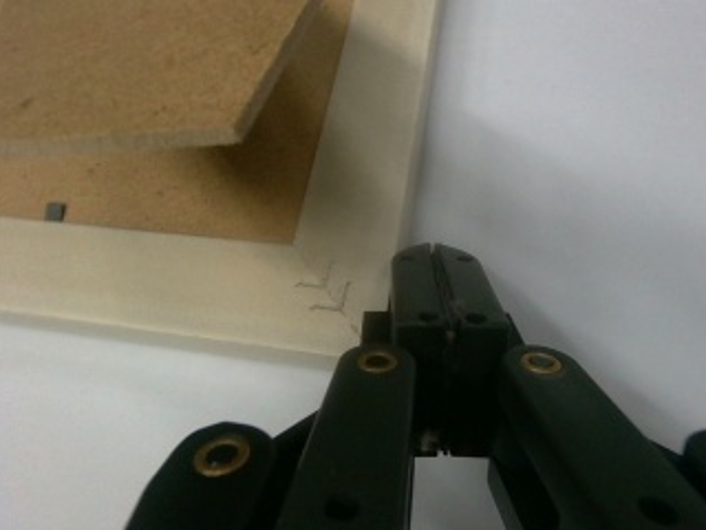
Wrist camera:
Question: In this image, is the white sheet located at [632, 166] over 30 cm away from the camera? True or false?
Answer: False

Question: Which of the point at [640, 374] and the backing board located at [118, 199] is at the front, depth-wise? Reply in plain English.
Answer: That's the point at [640, 374].

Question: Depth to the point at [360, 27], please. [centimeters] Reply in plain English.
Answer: Maybe 17.0 cm.

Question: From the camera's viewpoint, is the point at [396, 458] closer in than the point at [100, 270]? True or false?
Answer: True

